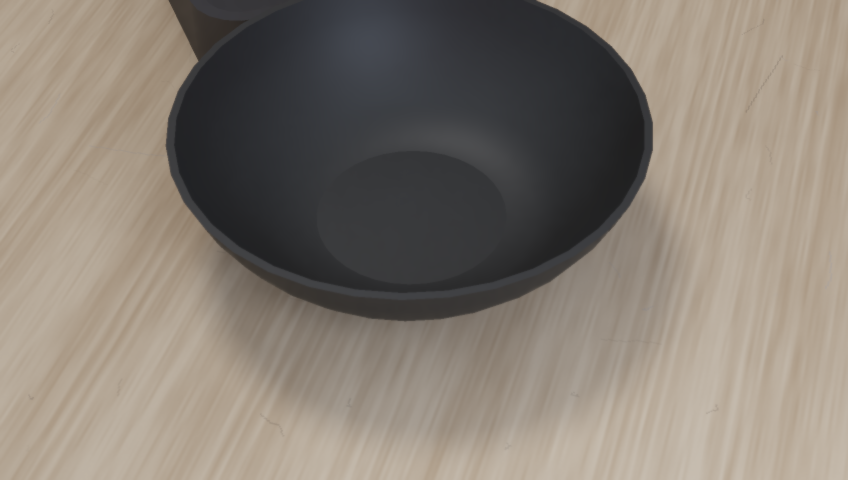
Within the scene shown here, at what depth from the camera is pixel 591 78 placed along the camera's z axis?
1.827 ft

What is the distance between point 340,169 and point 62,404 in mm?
146

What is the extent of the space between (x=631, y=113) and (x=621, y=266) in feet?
0.188

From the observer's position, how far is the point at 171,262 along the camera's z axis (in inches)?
21.44

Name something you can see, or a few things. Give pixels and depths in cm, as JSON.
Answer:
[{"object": "bowl", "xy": [409, 150], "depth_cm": 58.1}]

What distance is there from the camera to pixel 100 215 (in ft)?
1.846

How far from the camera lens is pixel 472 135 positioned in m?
0.583

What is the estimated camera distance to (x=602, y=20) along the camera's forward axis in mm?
647

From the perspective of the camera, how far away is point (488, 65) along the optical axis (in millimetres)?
584

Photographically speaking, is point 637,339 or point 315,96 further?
point 315,96

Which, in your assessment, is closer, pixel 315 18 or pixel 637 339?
pixel 637 339

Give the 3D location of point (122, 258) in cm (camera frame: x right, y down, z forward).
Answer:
(-11.4, 0.7, 54.6)

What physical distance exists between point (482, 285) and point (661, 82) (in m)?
0.191

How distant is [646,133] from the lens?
0.515 m

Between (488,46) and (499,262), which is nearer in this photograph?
(499,262)

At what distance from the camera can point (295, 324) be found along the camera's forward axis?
522 millimetres

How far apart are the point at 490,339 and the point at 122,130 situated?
0.187m

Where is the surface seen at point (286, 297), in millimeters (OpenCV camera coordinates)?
(-51, 21, 532)
